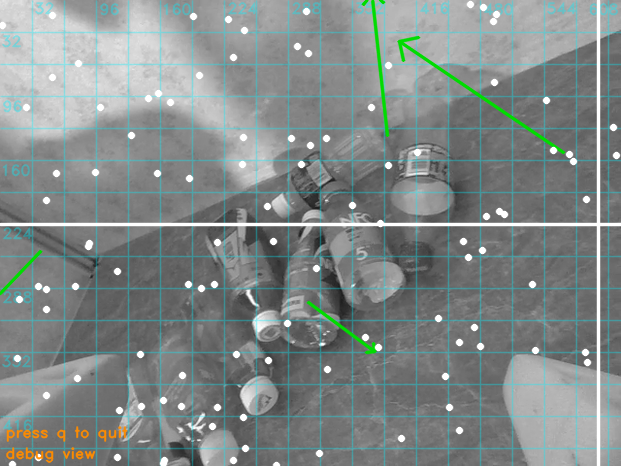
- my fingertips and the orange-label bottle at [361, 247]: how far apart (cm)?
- 26.1 centimeters
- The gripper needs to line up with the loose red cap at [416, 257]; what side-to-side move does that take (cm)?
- Right: 8.9 centimeters
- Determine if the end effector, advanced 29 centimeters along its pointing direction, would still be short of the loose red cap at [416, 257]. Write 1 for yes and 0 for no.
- 0
